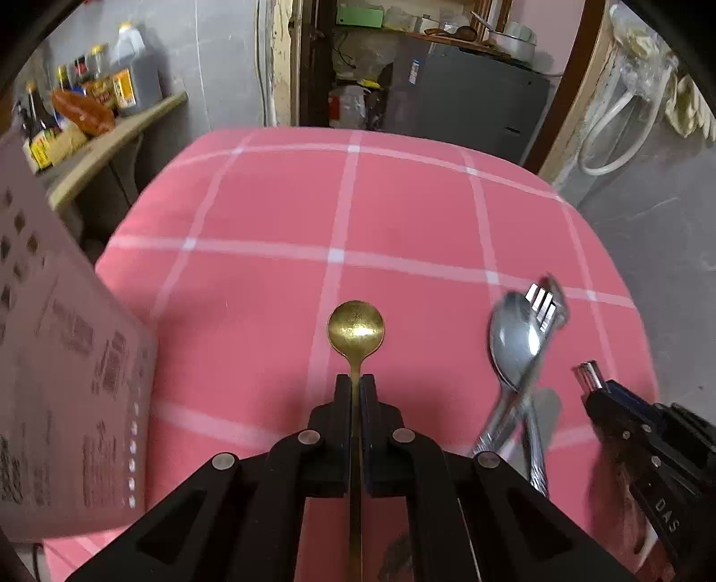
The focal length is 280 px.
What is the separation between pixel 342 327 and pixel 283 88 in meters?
0.58

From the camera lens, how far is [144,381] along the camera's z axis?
107 millimetres

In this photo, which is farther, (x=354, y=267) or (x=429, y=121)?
(x=429, y=121)

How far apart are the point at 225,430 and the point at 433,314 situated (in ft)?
0.40

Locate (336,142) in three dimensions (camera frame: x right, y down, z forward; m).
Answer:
(-0.014, -0.143, 0.200)

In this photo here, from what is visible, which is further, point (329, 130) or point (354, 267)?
point (329, 130)

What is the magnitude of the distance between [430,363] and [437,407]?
0.074 ft

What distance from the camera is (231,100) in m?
0.42

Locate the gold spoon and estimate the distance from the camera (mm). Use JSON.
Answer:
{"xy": [355, 334], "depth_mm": 130}

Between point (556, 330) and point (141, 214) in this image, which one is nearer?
point (556, 330)

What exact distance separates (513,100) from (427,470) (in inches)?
43.31

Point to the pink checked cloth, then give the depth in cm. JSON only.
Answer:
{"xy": [402, 215], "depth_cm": 17.3}

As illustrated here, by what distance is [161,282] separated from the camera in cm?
14.2

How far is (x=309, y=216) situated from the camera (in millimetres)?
168

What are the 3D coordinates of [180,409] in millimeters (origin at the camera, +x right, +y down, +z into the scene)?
(-85, 48, 110)

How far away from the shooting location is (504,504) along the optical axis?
4.8 centimetres

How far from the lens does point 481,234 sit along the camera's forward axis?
0.17 metres

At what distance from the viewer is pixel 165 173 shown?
19.5 centimetres

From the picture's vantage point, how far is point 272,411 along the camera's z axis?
11.6 centimetres
